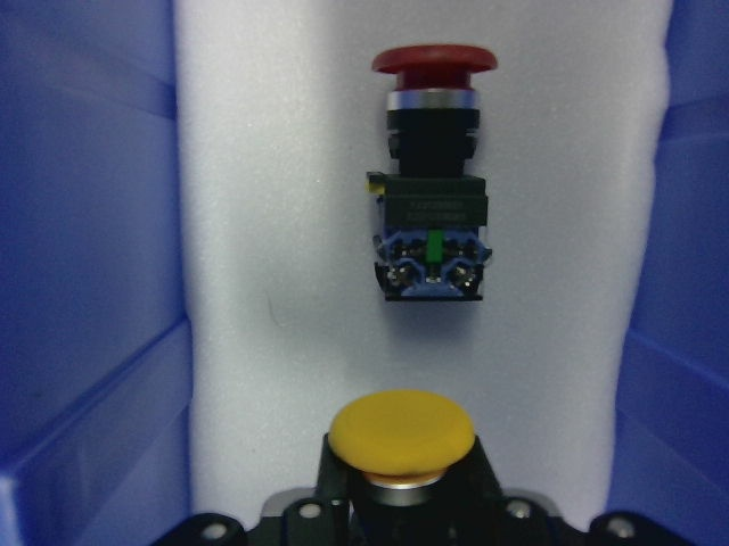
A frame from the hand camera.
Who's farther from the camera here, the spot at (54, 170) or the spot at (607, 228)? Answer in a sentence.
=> When the spot at (54, 170) and the spot at (607, 228) are compared by camera distance, the farther is the spot at (607, 228).
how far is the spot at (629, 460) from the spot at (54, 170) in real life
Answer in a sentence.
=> The spot at (54, 170) and the spot at (629, 460) sit about 214 millimetres from each other.
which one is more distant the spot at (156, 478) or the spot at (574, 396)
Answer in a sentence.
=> When the spot at (156, 478) and the spot at (574, 396) are compared by camera distance, the farther is the spot at (574, 396).
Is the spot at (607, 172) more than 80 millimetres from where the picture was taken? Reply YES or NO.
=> YES.
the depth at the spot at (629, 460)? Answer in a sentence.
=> The distance from the camera to the spot at (629, 460) comes out to 204 millimetres.
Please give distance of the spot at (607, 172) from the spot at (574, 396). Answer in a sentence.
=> The 3D distance between the spot at (607, 172) and the spot at (574, 396) comes to 88 millimetres.
